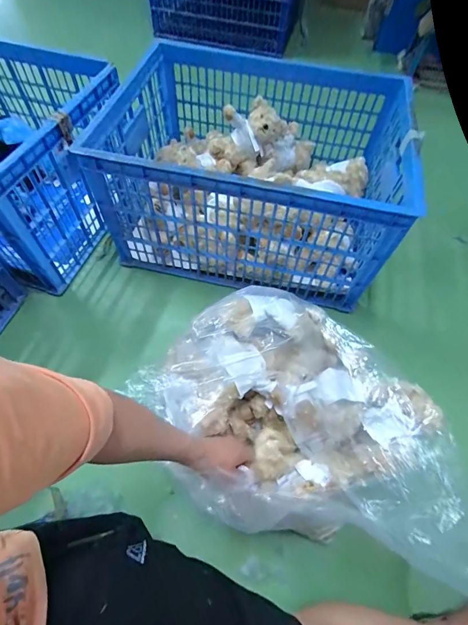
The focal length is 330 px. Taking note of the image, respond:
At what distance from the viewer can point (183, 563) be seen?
1.462ft

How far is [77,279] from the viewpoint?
112.3 cm

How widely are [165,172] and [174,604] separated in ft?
2.68

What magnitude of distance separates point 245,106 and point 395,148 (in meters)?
0.55

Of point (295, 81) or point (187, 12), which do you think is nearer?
point (295, 81)

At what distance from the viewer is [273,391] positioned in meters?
0.66

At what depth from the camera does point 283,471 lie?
653 millimetres

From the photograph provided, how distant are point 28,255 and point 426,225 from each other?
1408mm

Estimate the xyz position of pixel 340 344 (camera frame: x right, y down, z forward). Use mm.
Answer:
(222, 68, 697)

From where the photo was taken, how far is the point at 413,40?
1.80 metres

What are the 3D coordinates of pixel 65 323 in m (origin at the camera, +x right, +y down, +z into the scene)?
(-0.534, 0.034, 1.059)

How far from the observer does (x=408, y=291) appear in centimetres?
131.5

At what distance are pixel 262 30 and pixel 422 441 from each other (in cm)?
245.2

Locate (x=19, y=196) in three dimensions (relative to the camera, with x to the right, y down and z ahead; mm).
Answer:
(-546, -295, 850)

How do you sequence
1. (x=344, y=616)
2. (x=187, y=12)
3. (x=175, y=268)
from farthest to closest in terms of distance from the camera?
(x=187, y=12) > (x=175, y=268) > (x=344, y=616)

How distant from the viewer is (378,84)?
104.8 centimetres

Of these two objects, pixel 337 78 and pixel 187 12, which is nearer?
pixel 337 78

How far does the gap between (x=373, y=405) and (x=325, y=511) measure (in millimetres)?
210

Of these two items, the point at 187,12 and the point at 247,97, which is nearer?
the point at 247,97

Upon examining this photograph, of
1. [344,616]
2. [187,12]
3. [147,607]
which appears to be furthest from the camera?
[187,12]

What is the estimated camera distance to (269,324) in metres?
0.70

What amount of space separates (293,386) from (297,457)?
14.4 centimetres

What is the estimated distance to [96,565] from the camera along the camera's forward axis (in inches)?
16.56
